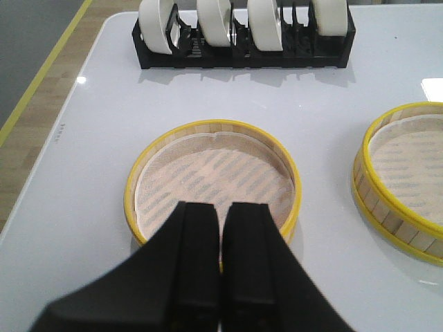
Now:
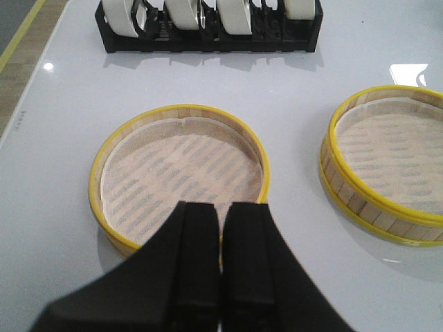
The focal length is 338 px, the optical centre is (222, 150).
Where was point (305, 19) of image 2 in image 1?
[337, 35]
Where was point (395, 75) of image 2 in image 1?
[427, 90]
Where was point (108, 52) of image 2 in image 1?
[142, 68]
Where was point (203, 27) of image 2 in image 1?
[235, 44]
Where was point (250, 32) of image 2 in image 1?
[280, 49]
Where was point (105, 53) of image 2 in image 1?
[140, 69]
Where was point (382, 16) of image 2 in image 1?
[415, 32]
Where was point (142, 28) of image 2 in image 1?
[176, 45]
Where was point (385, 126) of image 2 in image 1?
[421, 143]
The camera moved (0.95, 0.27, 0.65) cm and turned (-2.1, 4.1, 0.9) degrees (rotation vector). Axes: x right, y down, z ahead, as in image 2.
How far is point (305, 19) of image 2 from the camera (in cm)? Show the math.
In image 1: (337, 35)
Lens distortion: small
Without the rotation = (337, 35) rotated by (2.1, -4.1, -0.9) degrees = (310, 22)
Parallax in x = 310 - 305 = 5 px, too small to triangulate
Depth ~ 61.6 cm
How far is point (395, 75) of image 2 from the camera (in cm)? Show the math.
In image 1: (427, 90)
Lens distortion: small
Without the rotation = (427, 90) rotated by (2.1, -4.1, -0.9) degrees = (396, 77)
Parallax in y = 77 - 75 = 2 px, too small to triangulate
Depth ~ 60.5 cm
